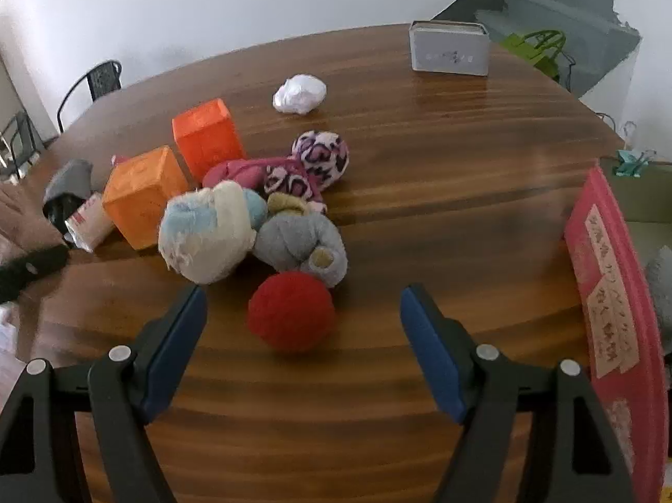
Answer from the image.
Input: If the camera rolled a half turn around its lens axis, which side of the image would the white-and-blue sock ball at pixel (206, 238) be on, right or left? Format: JSON
Output: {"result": "right"}
Input: Does a tool sliding straight from the purple patterned sock at pixel (320, 155) to the white-and-blue sock ball at pixel (206, 238) move toward the image's right edge? Format: JSON
Output: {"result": "no"}
Input: If the camera's near clipping plane were pushed steadily outward, which of the red ball at pixel (291, 313) or the purple patterned sock at pixel (320, 155) would get clipped first? Format: JSON
Output: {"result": "the red ball"}
Input: If the photo were rotated 90 degrees clockwise, which would be further left: the purple patterned sock at pixel (320, 155) or the red ball at pixel (291, 313)? Format: JSON
Output: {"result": "the red ball"}
